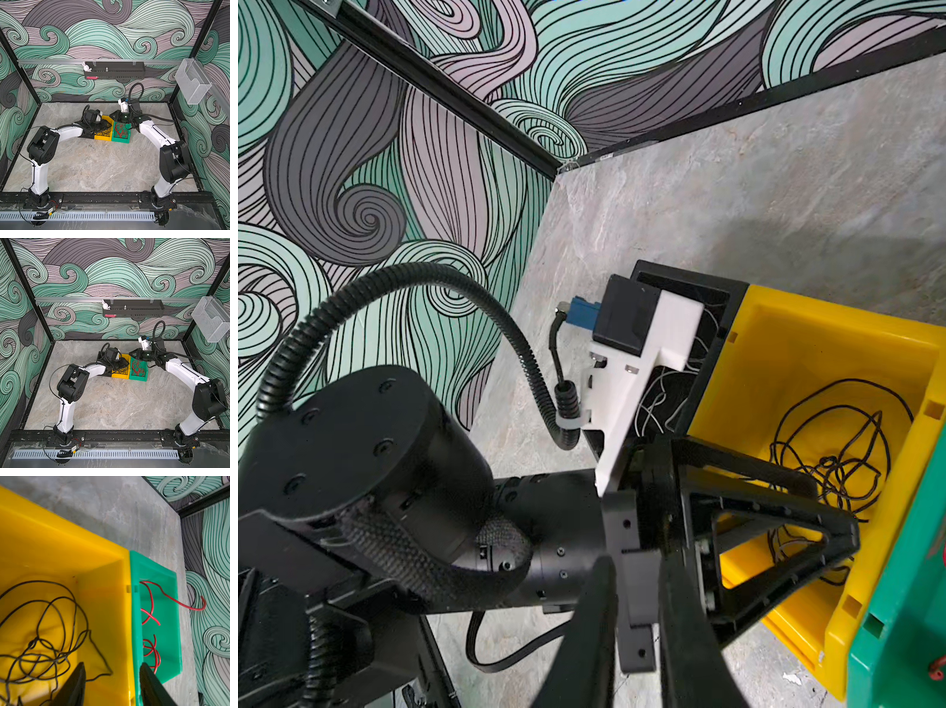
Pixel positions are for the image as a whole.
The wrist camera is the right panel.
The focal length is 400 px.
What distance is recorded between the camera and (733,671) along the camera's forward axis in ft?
0.887

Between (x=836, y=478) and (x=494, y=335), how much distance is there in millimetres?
643

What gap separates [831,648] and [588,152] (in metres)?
0.692

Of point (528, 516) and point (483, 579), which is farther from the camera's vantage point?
point (528, 516)

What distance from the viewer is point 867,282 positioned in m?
0.265

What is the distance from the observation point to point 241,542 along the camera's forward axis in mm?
138

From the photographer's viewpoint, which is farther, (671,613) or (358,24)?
(358,24)

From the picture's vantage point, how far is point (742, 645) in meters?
0.270

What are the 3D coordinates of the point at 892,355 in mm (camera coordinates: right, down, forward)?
(162, 1, 198)

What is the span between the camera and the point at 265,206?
0.576 m

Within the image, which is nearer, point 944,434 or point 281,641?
point 944,434

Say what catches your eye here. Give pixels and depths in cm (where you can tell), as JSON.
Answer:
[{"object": "yellow bin", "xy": [842, 343], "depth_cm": 21.4}, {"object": "black bin", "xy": [689, 285]}]

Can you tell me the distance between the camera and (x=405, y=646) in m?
0.192

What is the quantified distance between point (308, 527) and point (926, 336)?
0.247 metres

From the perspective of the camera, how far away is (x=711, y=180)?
1.362ft

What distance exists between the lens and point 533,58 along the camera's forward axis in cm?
53.0

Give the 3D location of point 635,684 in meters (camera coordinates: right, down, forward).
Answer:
(0.037, 0.255, 0.328)

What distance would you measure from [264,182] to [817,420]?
2.324ft
